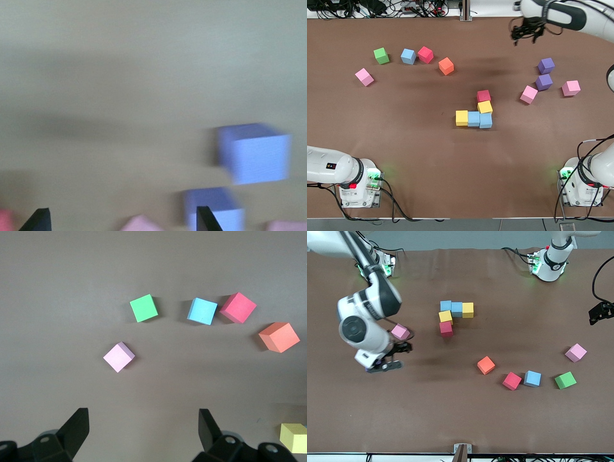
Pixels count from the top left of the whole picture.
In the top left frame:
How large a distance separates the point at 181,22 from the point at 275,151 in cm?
20.2

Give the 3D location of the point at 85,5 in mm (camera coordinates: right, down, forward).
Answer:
(-87, -141, 316)

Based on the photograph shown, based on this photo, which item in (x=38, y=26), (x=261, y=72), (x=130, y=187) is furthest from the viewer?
(x=130, y=187)

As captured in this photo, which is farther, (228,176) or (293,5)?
(228,176)

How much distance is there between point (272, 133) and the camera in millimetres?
319

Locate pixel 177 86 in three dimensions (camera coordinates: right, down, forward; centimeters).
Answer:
(3.3, -4.0, 34.4)

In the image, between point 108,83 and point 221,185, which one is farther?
point 221,185

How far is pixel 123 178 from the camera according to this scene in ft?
1.23

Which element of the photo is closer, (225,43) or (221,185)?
(225,43)

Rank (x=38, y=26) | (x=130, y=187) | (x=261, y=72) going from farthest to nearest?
(x=130, y=187), (x=261, y=72), (x=38, y=26)

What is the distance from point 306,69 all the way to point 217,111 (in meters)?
0.13

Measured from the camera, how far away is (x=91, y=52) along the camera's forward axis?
329 mm

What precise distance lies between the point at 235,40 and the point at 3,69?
1.034ft

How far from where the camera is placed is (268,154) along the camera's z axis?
31.3 cm

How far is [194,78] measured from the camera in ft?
1.12

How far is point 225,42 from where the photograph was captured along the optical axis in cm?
33.3

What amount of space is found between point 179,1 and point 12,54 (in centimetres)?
23.3

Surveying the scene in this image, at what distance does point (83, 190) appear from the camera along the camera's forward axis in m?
0.38

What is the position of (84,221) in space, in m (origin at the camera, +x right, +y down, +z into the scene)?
(-0.112, 0.171, 0.390)

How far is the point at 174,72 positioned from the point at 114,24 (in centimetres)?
10.0

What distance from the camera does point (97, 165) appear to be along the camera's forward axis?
368mm

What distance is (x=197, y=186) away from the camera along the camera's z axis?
0.38 m

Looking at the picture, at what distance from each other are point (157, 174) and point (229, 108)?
0.468ft
